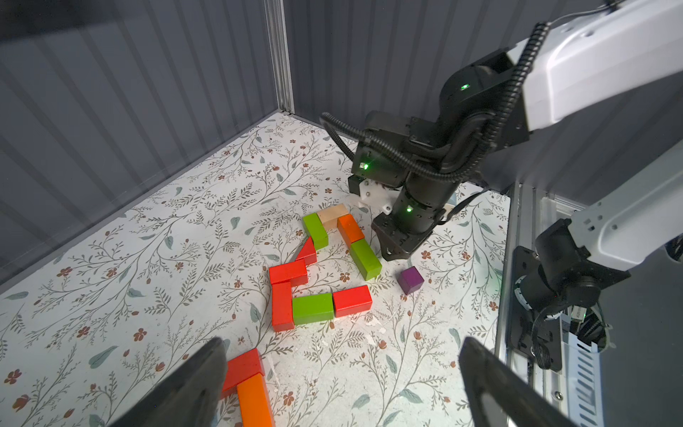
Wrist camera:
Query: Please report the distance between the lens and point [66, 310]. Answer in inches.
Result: 14.3 in
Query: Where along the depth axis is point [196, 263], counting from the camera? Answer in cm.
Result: 42.5 cm
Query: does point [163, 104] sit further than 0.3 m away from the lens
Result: yes
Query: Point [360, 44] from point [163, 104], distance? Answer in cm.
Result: 47.4 cm
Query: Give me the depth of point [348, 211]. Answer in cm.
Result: 48.3 cm
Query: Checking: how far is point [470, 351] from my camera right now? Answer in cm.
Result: 8.7 cm
